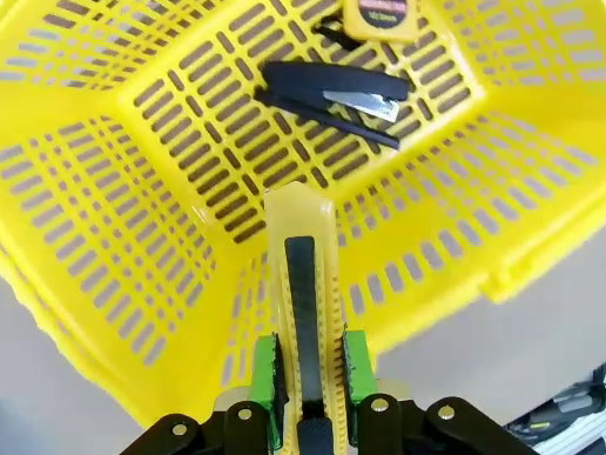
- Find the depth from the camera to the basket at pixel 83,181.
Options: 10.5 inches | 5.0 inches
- 10.5 inches
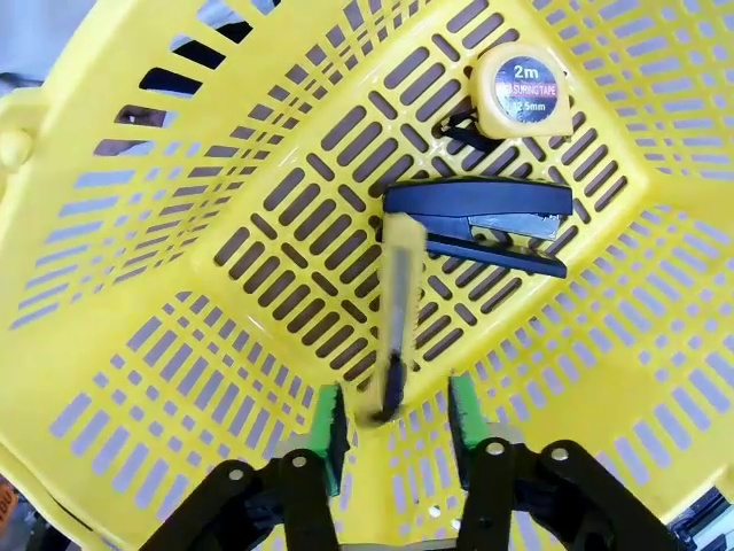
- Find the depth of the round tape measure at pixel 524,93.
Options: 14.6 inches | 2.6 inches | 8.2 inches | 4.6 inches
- 8.2 inches
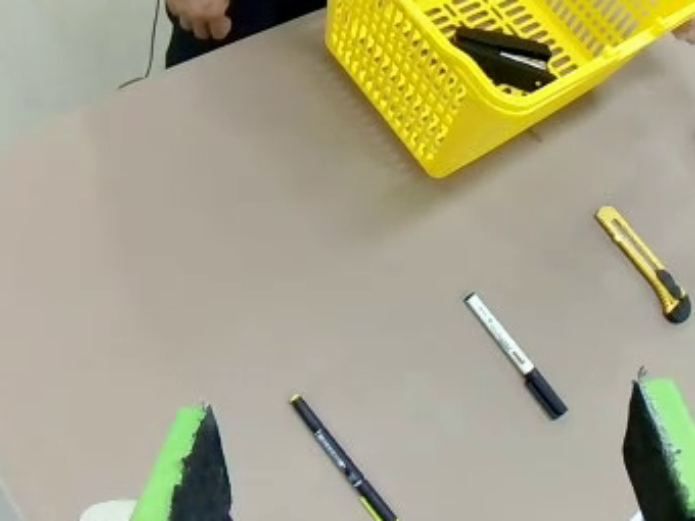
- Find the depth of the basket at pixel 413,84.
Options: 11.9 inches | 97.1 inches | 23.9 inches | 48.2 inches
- 23.9 inches
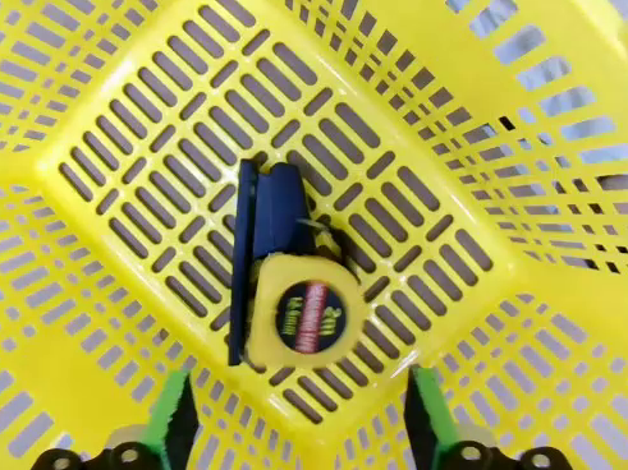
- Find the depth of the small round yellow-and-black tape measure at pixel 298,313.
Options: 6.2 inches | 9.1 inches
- 9.1 inches
